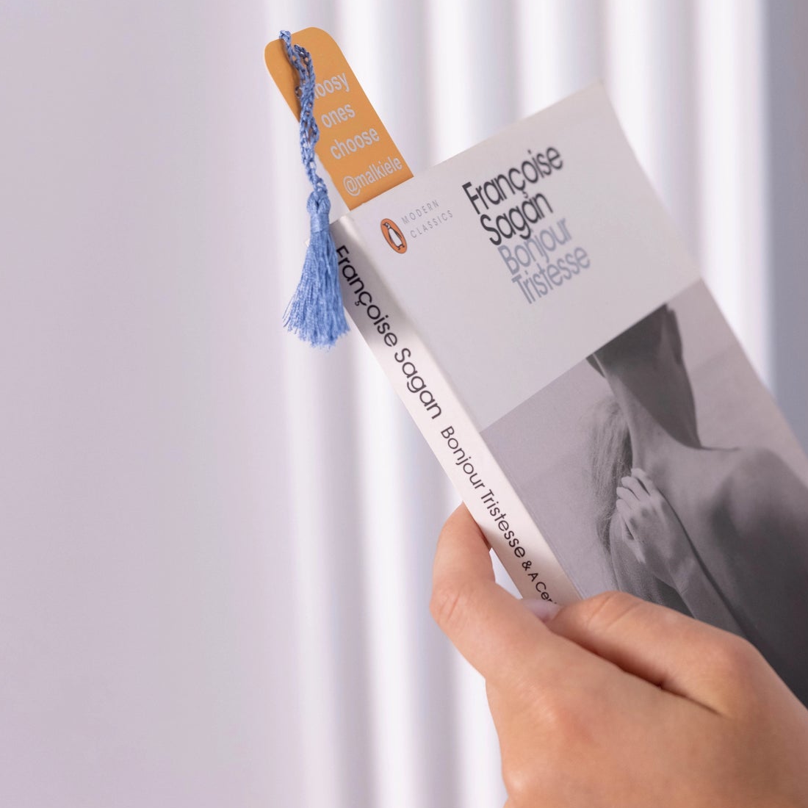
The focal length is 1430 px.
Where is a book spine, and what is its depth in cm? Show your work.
Position in the image: (444, 422)
Edge pixels: (330, 228), (559, 604)
Apparent size = √((559 - 330)² + (604 - 228)²) = 440 px
True size ≈ 11.5 cm
Distance = focal length × true size / apparent size = 1430 × 11.5 / 440 = 37.4 cm
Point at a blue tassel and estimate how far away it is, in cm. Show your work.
Position in the image: (321, 253)
Edge pixels: (287, 31), (321, 344)
Apparent size = √((321 - 287)² + (344 - 31)²) = 315 px
True size ≈ 8.0 cm
Distance = focal length × true size / apparent size = 1430 × 8.0 / 315 = 36.3 cm
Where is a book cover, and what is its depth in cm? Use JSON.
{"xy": [618, 415], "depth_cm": 41.4}
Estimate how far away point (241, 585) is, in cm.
56.1
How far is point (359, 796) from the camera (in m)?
0.62
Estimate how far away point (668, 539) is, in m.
0.41
